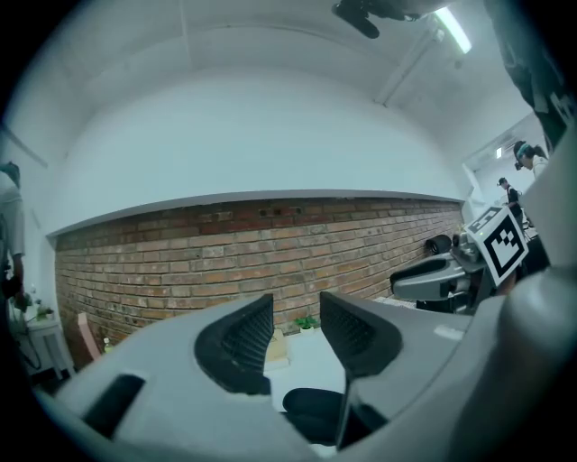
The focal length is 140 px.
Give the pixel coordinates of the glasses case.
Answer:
(315, 411)

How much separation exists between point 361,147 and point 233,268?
105.7cm

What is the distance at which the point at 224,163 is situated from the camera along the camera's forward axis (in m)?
0.561

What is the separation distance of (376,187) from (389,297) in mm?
713

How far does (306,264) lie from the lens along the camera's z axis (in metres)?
0.677

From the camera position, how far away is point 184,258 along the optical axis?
559mm

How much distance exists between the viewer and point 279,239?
2.234 ft

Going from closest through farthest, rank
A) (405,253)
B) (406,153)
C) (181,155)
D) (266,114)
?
(181,155), (266,114), (405,253), (406,153)

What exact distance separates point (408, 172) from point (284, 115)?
1040 mm

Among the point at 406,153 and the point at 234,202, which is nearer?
the point at 234,202

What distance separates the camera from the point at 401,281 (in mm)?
152

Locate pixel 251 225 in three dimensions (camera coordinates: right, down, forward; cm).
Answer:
(-20.3, -2.0, 66.8)

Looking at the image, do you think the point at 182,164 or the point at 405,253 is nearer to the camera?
the point at 182,164

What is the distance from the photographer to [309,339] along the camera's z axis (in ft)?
1.656

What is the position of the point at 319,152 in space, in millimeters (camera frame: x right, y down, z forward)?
(150, -426, 687)

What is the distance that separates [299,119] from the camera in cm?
73.0

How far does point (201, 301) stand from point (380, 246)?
3.516 ft

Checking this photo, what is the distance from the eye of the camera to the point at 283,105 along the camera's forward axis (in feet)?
2.443
